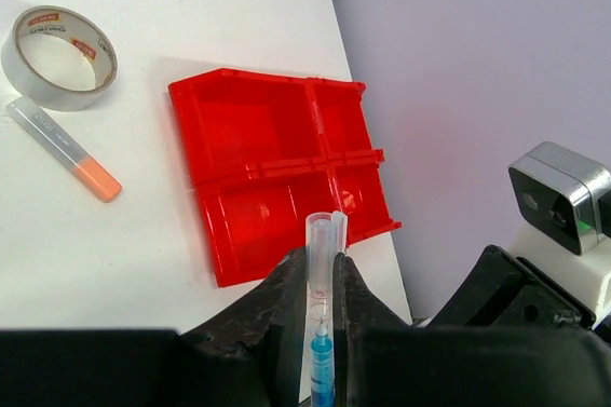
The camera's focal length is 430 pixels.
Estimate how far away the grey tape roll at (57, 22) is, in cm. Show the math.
Real span ≈ 9.3 cm
Edges: (34, 99), (85, 17)
Span in pixels = √((85 - 34)² + (99 - 17)²) = 97 px
Depth = focal length × real span / span in pixels = 430 × 9.3 / 97 = 41.2 cm
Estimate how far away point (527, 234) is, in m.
0.216
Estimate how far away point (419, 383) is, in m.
0.031
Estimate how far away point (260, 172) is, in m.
0.489
